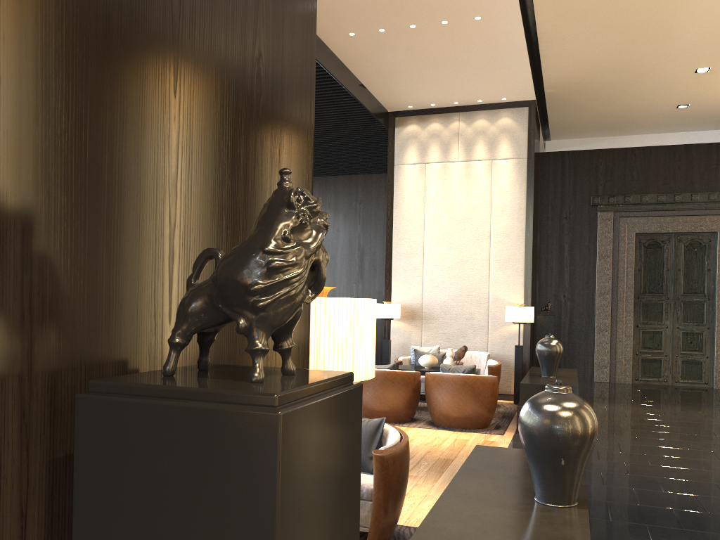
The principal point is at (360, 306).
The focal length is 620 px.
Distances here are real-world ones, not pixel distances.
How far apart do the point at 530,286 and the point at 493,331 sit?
2.64ft

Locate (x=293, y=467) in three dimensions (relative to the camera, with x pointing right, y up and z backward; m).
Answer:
(-0.06, -0.16, -0.60)

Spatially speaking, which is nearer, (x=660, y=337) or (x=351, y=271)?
(x=660, y=337)

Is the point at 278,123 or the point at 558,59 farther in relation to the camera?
the point at 558,59

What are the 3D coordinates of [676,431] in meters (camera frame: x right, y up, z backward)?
(3.42, -1.34, -6.72)

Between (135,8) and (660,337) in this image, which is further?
(660,337)

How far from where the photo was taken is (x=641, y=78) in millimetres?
8283

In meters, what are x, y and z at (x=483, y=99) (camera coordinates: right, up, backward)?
(1.71, 2.88, -8.64)

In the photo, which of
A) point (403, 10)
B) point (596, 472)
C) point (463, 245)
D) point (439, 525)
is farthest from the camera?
point (463, 245)

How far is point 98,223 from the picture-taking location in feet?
2.46

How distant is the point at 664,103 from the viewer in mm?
9275

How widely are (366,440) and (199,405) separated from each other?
3035 mm

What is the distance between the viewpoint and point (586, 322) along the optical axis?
1122 cm

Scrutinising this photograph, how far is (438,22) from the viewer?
6331 mm

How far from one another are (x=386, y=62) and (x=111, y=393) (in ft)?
24.3

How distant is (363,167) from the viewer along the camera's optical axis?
39.3ft

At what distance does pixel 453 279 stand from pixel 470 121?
2.26 m

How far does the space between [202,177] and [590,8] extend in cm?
668

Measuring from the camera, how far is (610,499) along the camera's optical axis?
4.26 meters

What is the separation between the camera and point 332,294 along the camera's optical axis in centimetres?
1281

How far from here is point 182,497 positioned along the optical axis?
609 mm

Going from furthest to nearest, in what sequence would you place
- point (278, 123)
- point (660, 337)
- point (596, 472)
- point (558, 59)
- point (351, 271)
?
1. point (351, 271)
2. point (660, 337)
3. point (558, 59)
4. point (596, 472)
5. point (278, 123)

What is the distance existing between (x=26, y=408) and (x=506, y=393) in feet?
27.9
